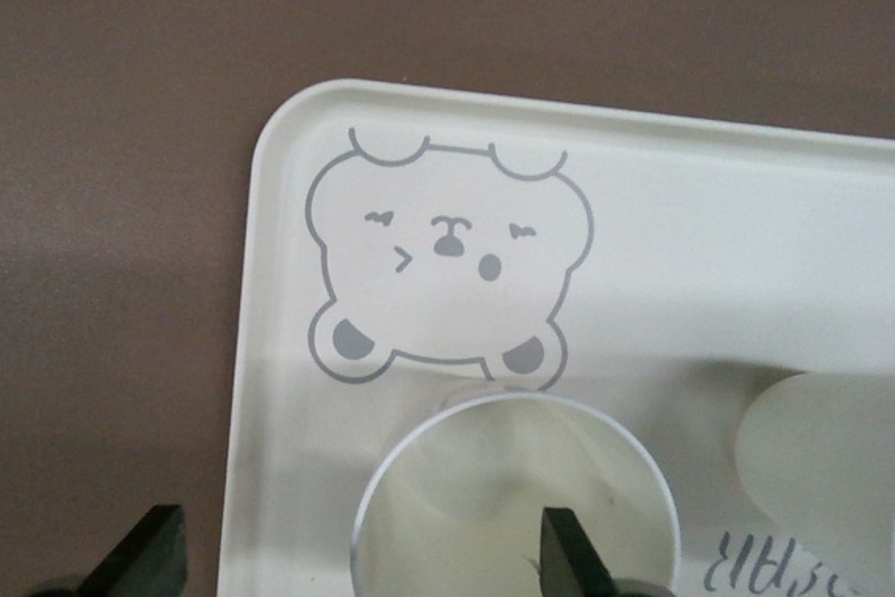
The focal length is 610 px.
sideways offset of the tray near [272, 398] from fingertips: 36 millimeters left
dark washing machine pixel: Not found
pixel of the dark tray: Not in the image
